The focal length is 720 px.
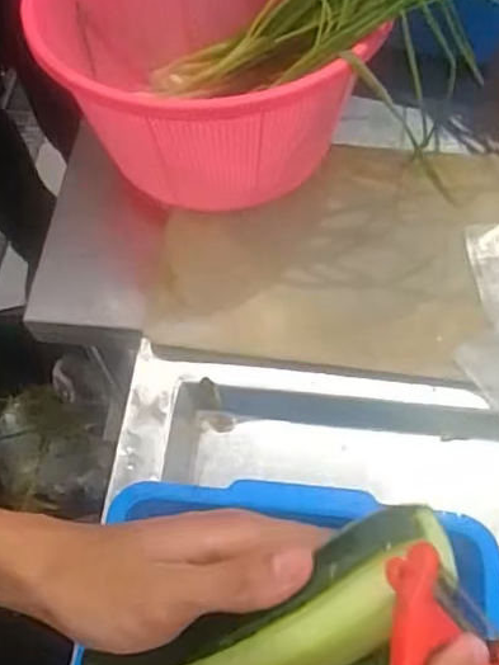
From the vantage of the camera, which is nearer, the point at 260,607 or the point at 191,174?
the point at 260,607

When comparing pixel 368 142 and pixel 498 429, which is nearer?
pixel 498 429

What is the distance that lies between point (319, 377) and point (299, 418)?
36 millimetres

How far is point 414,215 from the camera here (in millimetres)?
632

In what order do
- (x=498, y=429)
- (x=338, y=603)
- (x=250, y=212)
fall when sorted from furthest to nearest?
(x=250, y=212)
(x=498, y=429)
(x=338, y=603)

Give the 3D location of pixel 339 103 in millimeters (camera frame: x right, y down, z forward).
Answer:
(68, -173, 546)

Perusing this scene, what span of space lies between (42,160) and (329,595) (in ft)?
5.08

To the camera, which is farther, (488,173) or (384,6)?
(488,173)

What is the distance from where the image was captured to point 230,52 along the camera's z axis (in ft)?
2.13

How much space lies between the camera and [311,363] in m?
0.58

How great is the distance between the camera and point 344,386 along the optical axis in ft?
1.88

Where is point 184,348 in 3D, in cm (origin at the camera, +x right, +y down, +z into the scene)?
(-5.3, 1.3, 58.7)

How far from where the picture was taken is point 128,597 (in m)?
0.27

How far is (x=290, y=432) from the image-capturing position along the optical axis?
573mm

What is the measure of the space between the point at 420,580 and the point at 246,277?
0.39 meters

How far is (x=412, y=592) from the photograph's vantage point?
0.779 ft

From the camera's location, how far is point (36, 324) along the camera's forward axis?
616 mm

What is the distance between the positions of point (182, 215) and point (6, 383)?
770 mm

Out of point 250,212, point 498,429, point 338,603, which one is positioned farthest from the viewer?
point 250,212

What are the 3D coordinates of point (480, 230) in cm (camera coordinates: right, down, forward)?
(19.5, -8.7, 61.7)

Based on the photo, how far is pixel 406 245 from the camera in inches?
24.33

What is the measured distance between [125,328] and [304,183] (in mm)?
201

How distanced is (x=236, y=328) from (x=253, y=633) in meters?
0.34
